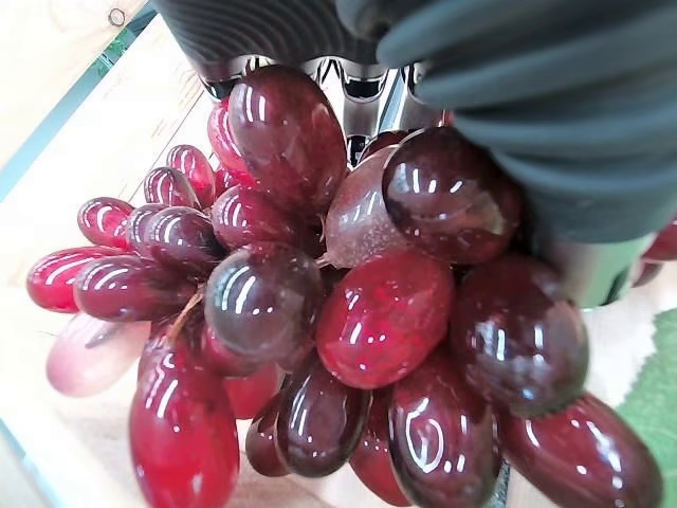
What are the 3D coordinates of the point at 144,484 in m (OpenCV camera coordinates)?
(-0.044, 0.046, 0.073)

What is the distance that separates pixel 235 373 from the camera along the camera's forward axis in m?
0.073

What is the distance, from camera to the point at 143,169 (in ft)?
0.899

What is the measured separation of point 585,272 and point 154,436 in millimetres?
89

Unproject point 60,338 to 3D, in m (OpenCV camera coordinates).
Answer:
(-0.081, 0.019, 0.096)

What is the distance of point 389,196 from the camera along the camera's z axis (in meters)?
0.063

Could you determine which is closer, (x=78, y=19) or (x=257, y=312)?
(x=257, y=312)

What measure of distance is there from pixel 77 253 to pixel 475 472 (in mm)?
118

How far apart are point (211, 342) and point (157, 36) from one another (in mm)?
317

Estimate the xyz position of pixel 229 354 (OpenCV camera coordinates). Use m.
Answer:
(-0.024, 0.017, 0.069)

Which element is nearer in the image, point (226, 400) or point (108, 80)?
point (226, 400)

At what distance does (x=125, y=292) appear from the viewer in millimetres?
80

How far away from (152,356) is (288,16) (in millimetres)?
74

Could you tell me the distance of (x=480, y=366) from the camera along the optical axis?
5.9 centimetres

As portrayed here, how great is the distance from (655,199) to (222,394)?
0.085m

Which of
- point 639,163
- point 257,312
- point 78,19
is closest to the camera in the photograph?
point 639,163

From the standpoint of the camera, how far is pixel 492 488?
0.064 m

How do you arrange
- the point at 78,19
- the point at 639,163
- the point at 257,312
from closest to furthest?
the point at 639,163 → the point at 257,312 → the point at 78,19

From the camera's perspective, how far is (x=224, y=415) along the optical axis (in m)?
0.076

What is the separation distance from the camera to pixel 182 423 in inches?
2.73

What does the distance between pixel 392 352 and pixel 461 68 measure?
0.148ft

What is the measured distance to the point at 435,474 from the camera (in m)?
0.062

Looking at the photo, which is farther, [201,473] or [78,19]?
[78,19]
